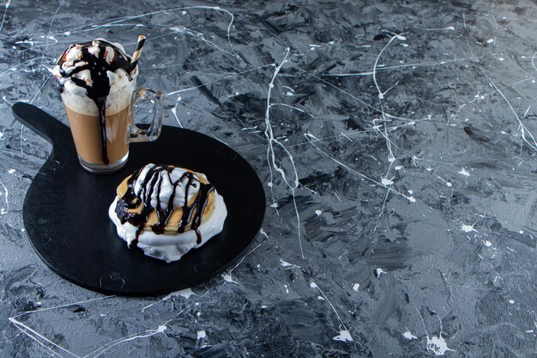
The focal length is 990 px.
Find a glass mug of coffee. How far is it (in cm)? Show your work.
Position in the image: (104, 103)
Endpoints: (92, 41), (117, 168)
Size in the image = √((117 − 92)² + (168 − 41)²) = 129 px
Real size ≈ 15.0 cm
Distance from the camera = focal length × real size / size in the image = 990 × 15.0 / 129 = 115.1 cm
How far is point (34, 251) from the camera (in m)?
1.092
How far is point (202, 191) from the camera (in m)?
1.103
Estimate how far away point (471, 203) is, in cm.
122.5
